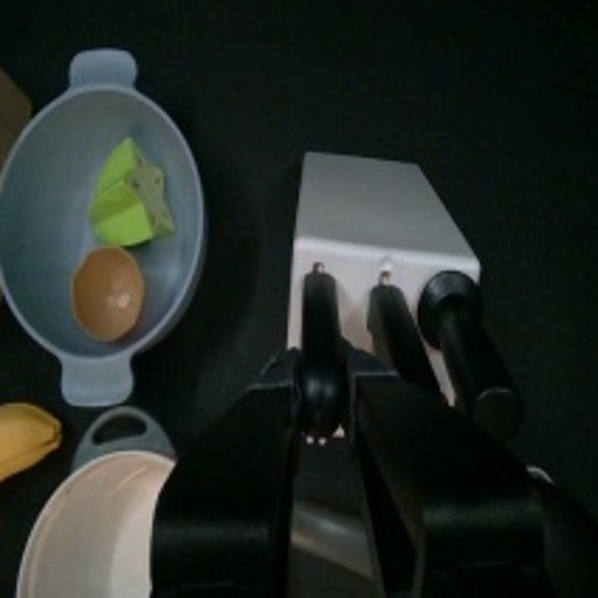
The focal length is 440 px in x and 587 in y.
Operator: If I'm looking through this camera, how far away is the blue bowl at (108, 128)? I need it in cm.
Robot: The depth is 27.4 centimetres.
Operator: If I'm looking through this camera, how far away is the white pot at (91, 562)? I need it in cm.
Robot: The depth is 26.5 centimetres.
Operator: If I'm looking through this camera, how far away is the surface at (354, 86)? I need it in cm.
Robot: The depth is 31.5 centimetres.
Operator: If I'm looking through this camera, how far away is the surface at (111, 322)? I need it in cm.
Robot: The depth is 26.4 centimetres.
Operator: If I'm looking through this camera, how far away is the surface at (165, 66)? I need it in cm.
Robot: The depth is 31.5 centimetres.
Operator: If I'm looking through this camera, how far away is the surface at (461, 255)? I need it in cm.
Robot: The depth is 17.0 centimetres.
